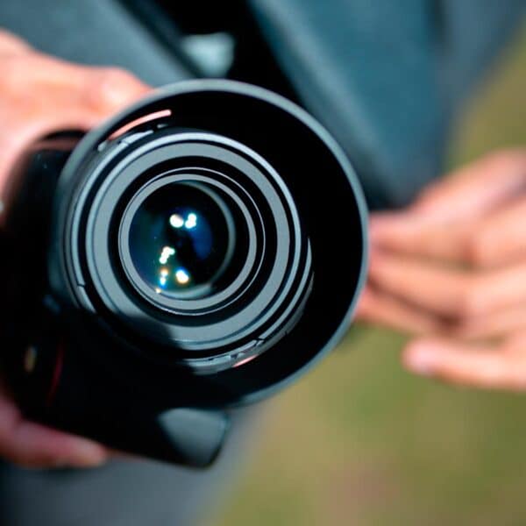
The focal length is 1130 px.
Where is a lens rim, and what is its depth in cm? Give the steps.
Position in the image: (188, 313)
Edge pixels: (138, 139), (254, 351)
Size in the image = sqrt((254 - 138)^2 + (351 - 139)^2) = 242 px
Actual size: about 7.7 cm
Depth = focal length * actual size / size in the image = 1130 * 7.7 / 242 = 36.0 cm
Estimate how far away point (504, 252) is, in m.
0.465
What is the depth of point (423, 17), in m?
0.487
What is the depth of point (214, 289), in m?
0.377
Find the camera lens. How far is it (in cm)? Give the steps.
Position in the image: (181, 239)
Edge pixels: (174, 296), (189, 181)
Size in the image = sqrt((189 - 174)^2 + (296 - 181)^2) = 116 px
Actual size: about 3.9 cm
Depth = focal length * actual size / size in the image = 1130 * 3.9 / 116 = 38.0 cm
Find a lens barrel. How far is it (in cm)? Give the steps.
Position in the image: (209, 241)
Edge pixels: (154, 94), (265, 394)
Size in the image = sqrt((265 - 154)^2 + (394 - 94)^2) = 320 px
Actual size: about 10.1 cm
Depth = focal length * actual size / size in the image = 1130 * 10.1 / 320 = 35.7 cm
